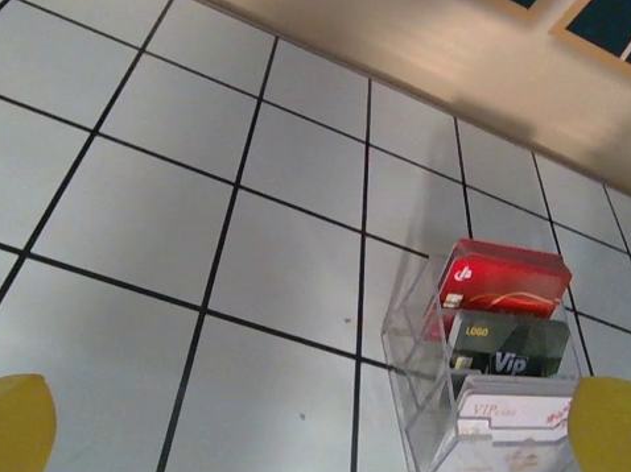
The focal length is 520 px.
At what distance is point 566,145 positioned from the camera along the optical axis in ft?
1.969

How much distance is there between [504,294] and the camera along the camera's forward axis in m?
0.317

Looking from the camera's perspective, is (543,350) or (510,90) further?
(510,90)

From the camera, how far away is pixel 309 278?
343 mm

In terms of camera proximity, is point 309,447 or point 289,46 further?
point 289,46

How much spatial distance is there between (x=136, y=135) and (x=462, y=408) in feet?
0.865

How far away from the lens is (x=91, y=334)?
0.264 metres

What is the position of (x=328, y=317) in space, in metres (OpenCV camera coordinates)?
(0.008, 0.051, 0.332)

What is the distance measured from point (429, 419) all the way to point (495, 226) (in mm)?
223

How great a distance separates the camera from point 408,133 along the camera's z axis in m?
0.486

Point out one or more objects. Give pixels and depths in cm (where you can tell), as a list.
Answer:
- black card (512, 351): 31.5 cm
- clear plastic rack (408, 421)
- white card (518, 421): 29.9 cm
- red card (502, 278): 31.2 cm

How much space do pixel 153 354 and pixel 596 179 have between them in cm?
53.4

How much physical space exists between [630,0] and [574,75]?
8.2 cm

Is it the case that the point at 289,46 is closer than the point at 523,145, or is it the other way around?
the point at 289,46

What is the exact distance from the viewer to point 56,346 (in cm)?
25.4

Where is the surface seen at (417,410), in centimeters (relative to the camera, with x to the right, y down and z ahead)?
(5.8, 9.8, 30.0)

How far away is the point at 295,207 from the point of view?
0.373 meters

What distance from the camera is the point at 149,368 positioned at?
0.878 feet
